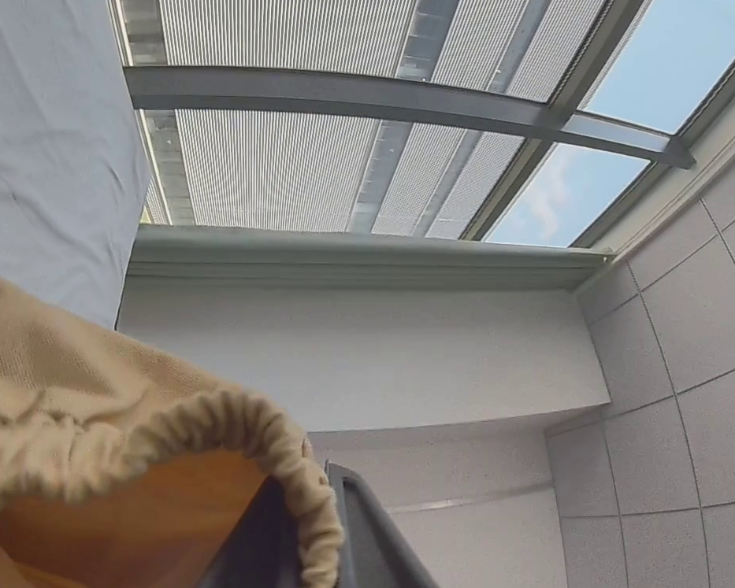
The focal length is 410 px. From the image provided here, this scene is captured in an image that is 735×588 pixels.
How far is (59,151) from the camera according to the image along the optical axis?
2.249 feet

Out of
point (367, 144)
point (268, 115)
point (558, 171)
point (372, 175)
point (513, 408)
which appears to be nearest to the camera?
point (268, 115)

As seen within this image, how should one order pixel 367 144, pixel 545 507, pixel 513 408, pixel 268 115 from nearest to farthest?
pixel 268 115
pixel 367 144
pixel 513 408
pixel 545 507

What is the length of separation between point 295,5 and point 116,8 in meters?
0.577

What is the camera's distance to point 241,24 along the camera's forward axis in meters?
1.100

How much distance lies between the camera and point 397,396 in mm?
2149

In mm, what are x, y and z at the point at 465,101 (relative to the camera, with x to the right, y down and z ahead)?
(390, -718, 1449)

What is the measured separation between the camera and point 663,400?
2.037 meters

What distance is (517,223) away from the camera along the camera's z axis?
231.9 cm

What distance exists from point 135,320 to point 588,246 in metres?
2.810

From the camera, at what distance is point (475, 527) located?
247.9cm

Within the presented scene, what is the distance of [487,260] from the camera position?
88.43 inches

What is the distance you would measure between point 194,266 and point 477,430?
185.1 centimetres

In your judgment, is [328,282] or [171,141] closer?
[171,141]

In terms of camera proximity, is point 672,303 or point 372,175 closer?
point 372,175

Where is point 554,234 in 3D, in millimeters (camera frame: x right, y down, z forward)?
(1195, -362, 2509)

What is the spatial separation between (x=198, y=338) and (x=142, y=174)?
96.4 centimetres

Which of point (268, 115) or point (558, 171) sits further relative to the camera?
point (558, 171)

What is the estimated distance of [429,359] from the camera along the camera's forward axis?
228.1 centimetres

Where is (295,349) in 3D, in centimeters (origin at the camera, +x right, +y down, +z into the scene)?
(-37.3, 29.5, 210.7)

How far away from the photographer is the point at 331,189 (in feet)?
5.809

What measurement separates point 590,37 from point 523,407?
1.887 m

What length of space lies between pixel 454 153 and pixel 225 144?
96.3cm
